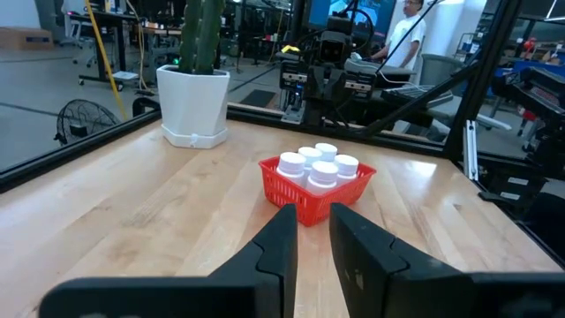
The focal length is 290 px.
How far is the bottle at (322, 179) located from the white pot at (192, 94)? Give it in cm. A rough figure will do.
29 centimeters

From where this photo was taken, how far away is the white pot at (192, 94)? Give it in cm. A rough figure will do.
51 centimeters

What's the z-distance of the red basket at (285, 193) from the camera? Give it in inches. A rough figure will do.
15 inches

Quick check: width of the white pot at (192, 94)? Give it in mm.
123 millimeters

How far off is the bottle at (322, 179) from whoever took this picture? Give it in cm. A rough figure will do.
38 centimeters

